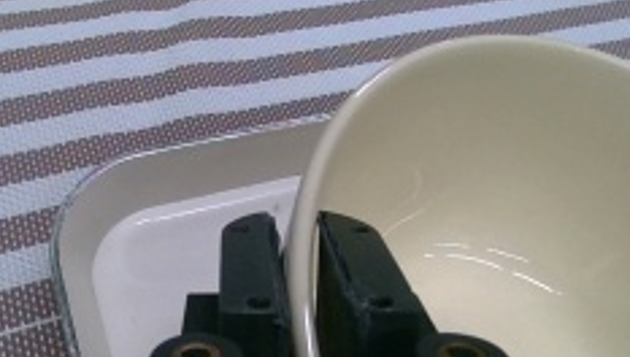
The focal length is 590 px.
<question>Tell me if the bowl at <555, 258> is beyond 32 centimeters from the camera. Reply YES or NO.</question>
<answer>NO</answer>
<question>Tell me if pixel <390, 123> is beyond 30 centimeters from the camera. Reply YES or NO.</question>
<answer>NO</answer>
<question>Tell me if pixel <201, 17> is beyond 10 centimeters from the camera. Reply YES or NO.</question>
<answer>YES</answer>
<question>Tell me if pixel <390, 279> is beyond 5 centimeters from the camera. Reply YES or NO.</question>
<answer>YES</answer>
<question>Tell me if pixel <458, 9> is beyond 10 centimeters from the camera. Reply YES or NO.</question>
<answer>YES</answer>
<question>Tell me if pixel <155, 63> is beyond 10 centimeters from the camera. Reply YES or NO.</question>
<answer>YES</answer>
